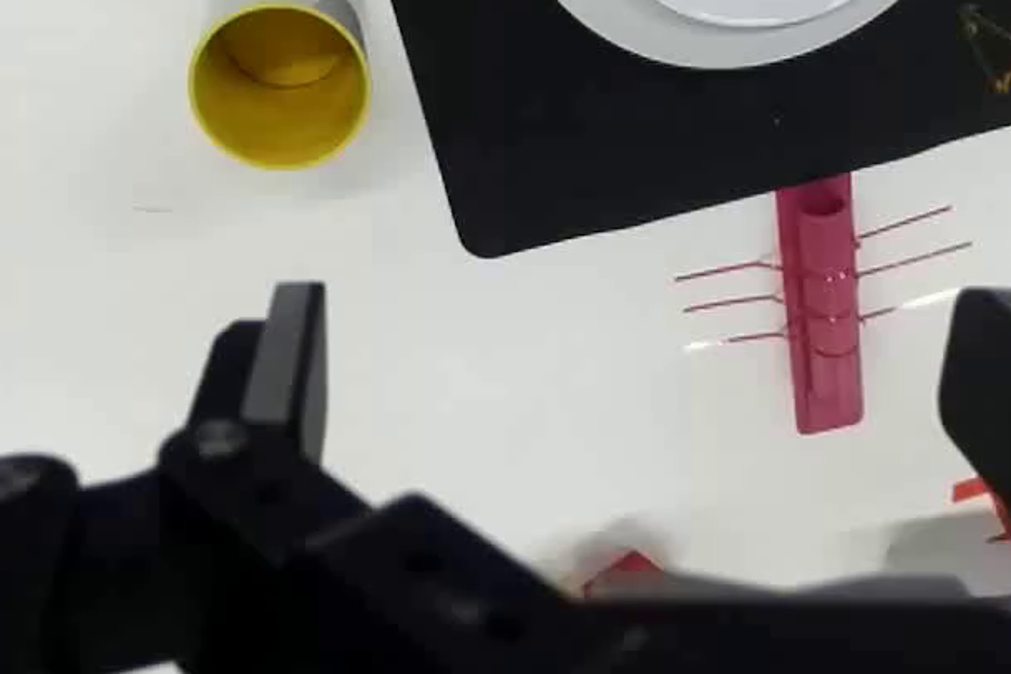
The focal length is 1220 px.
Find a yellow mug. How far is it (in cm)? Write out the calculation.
Position in the image: (281, 83)
Opposite edges: (224, 12), (366, 59)
Apparent size = sqrt((366 - 224)**2 + (59 - 12)**2) = 150 px
Real size ~ 7.3 cm
Depth = focal length * real size / apparent size = 1220 * 7.3 / 150 = 59.4 cm
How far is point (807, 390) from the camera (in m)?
0.73
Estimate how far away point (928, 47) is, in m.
0.63
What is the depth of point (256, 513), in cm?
10.7
